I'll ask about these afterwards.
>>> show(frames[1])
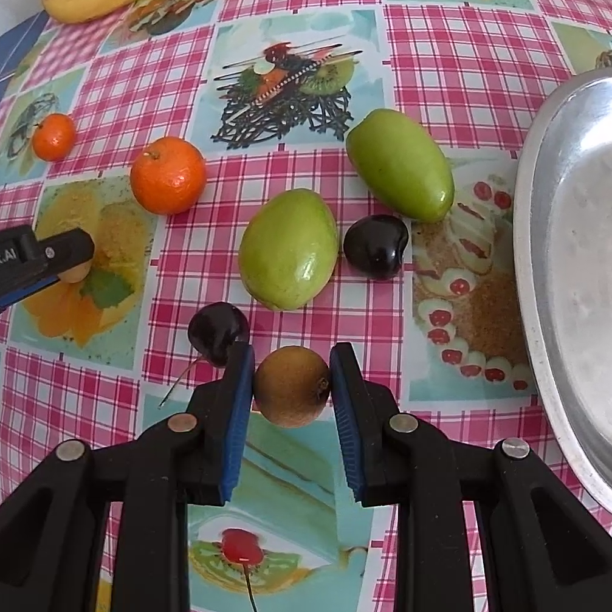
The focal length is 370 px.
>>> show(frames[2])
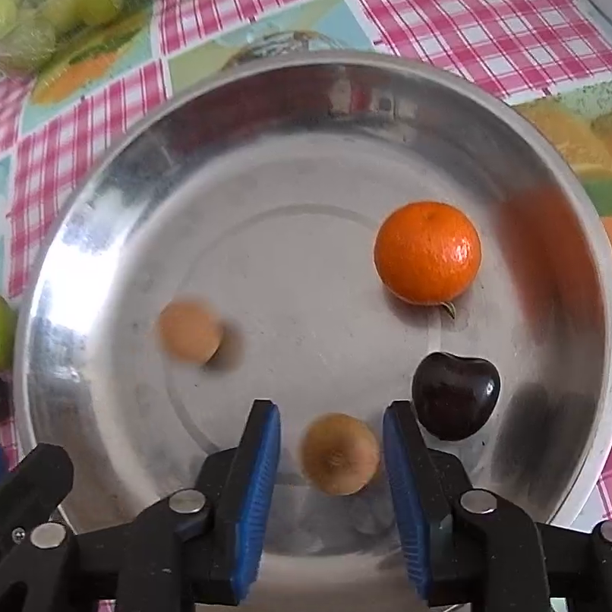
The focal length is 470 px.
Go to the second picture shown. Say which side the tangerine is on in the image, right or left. right
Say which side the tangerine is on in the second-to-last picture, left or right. left
